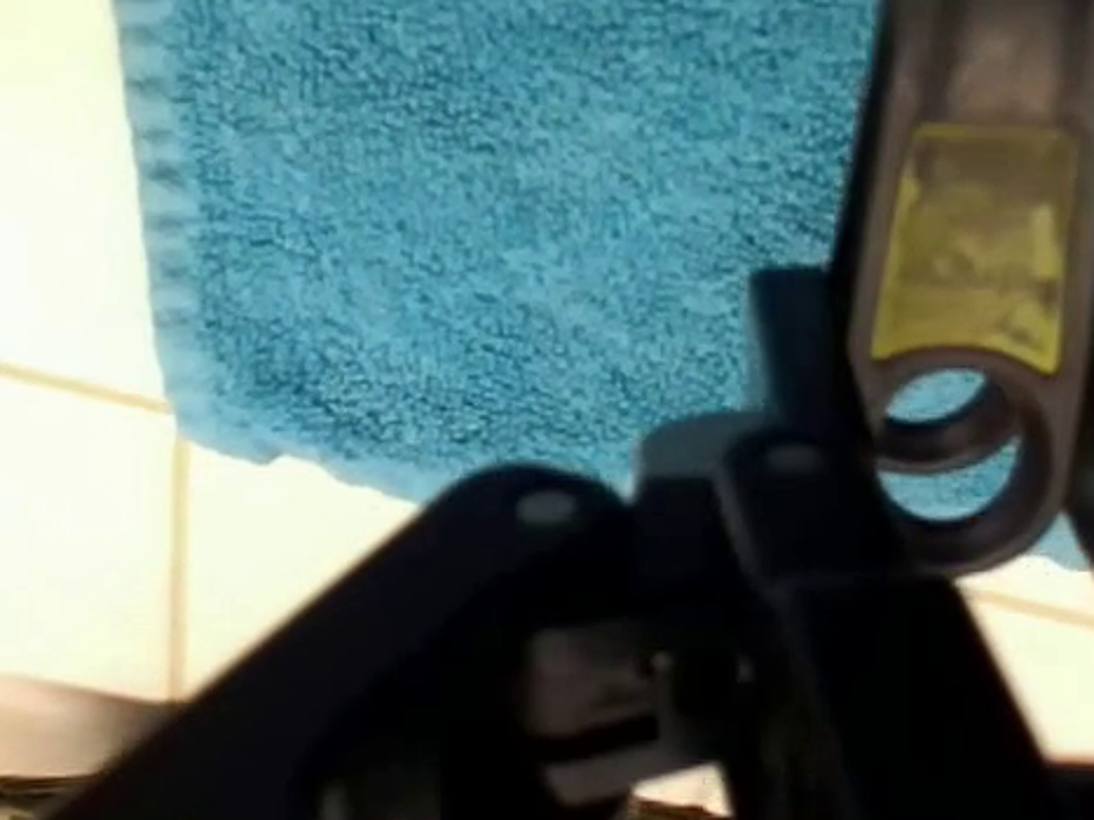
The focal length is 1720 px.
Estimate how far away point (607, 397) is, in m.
0.266
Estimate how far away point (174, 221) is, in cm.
25.7
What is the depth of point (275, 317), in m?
0.267
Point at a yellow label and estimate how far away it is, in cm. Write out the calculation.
Position in the image: (987, 186)
Endpoints: (966, 348), (985, 126)
Span in pixels = sqrt((985 - 966)^2 + (348 - 126)^2) = 223 px
Actual span ≈ 2.0 cm
Distance from the camera = focal length * actual span / span in pixels = 1720 * 2.0 / 223 = 15.4 cm
